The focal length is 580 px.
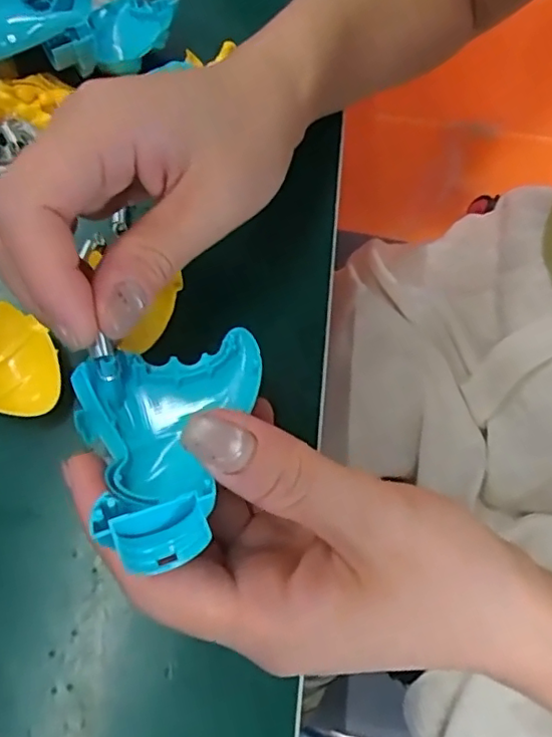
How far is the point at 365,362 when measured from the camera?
1.202 ft

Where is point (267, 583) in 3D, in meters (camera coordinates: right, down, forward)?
(-0.002, 0.057, 0.161)

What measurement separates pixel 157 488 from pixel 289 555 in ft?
0.141

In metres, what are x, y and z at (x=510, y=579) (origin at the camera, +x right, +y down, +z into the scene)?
(0.066, 0.059, 0.172)

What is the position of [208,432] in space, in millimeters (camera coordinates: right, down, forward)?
(-17, 16, 150)

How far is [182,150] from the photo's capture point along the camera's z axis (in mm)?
167

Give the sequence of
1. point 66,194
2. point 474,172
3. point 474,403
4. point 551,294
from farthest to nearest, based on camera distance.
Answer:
point 474,172
point 474,403
point 551,294
point 66,194

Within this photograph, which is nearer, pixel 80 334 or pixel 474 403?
pixel 80 334

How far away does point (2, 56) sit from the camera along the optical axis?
0.819 feet

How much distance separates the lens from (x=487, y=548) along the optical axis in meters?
0.173

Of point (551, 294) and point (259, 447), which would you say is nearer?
point (259, 447)

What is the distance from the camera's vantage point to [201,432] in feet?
0.492

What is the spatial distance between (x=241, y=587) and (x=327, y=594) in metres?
0.023

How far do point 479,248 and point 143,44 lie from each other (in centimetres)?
27.8

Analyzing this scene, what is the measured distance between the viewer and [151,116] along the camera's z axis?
0.164 m

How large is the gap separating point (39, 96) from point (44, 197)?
153 millimetres

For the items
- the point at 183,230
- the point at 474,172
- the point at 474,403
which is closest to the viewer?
the point at 183,230

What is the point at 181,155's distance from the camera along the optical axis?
16.7cm

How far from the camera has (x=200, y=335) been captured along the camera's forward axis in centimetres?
23.2

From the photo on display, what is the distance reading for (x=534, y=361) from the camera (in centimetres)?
35.5

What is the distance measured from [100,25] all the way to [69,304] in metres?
0.208

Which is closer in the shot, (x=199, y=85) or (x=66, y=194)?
(x=66, y=194)
